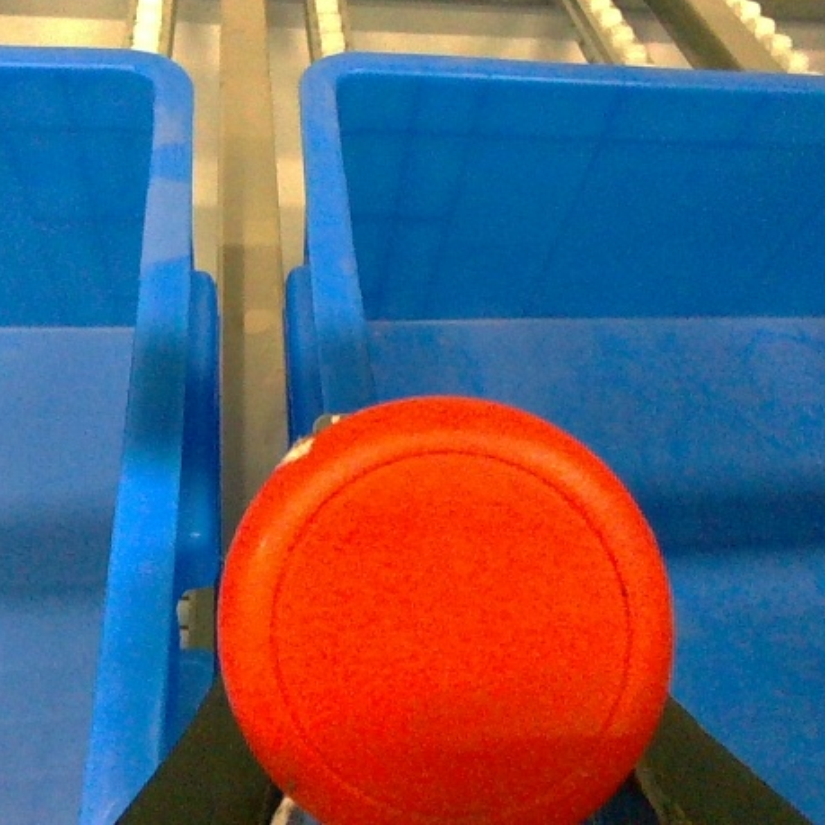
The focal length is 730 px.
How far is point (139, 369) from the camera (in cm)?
20.3
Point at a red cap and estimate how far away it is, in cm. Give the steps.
Location: (444, 599)
Edges: (220, 611), (669, 611)
Apparent size = 669 - 220 = 449 px
Physical size ≈ 3.9 cm
Depth = focal length × physical size / apparent size = 730 × 3.9 / 449 = 6.3 cm
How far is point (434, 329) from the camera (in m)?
0.426
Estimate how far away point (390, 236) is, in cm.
36.8
